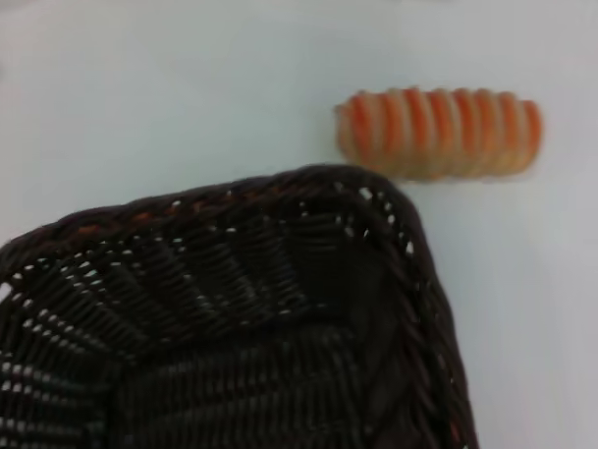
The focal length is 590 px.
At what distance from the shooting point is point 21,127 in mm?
379

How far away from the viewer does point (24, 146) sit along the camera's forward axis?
37.3 centimetres

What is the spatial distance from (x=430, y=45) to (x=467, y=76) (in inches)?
1.48

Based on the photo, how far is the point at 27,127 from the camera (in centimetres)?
37.9

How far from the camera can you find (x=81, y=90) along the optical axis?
39.7cm

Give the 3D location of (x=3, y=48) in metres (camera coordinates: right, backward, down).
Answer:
(-0.198, -0.404, -0.118)

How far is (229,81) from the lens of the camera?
41.5 cm

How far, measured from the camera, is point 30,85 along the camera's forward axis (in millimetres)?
393

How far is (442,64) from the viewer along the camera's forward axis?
0.439m

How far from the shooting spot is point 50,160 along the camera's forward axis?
1.217 ft

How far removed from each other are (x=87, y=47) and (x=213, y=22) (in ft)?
0.294

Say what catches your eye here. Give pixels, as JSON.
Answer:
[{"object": "bread", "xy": [439, 133]}, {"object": "basket", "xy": [224, 326]}]

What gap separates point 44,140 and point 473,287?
0.924 feet

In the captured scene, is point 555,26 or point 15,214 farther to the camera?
point 555,26

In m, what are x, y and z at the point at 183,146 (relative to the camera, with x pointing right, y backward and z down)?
(-0.074, -0.383, -0.050)

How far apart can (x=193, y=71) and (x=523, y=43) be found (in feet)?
0.820
